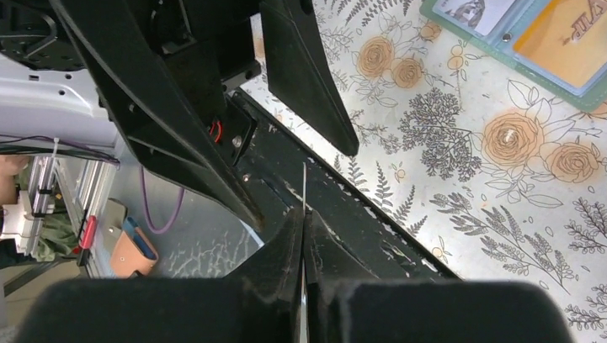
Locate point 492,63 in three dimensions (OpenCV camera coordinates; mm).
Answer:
(145, -83, 276)

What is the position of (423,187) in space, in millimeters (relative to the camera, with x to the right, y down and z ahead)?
(101, 14, 308)

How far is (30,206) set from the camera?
3.829 ft

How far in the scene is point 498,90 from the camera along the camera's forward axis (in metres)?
0.272

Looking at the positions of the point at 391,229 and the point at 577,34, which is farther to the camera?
the point at 391,229

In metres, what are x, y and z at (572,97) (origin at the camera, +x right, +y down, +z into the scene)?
(0.177, -0.049, 0.236)

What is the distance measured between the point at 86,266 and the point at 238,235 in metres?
0.575

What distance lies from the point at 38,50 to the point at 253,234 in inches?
11.05

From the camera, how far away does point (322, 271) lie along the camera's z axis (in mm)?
82

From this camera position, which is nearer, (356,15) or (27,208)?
(356,15)

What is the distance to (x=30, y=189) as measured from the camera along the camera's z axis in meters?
1.178

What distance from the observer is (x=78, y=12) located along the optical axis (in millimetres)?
125

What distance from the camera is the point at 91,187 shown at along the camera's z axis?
33.93 inches

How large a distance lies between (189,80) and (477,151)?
0.216 m

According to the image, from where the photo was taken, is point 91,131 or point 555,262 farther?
point 91,131

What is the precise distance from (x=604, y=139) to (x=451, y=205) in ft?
0.353

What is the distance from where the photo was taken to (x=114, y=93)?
0.523 ft

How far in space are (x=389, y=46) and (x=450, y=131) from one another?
0.103m

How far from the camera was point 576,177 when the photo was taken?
0.774 ft

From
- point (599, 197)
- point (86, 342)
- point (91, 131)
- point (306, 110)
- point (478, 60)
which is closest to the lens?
point (86, 342)

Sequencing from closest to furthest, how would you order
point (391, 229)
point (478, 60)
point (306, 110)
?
point (306, 110) < point (478, 60) < point (391, 229)

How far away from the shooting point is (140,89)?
143 mm

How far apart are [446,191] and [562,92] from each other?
10.5 centimetres
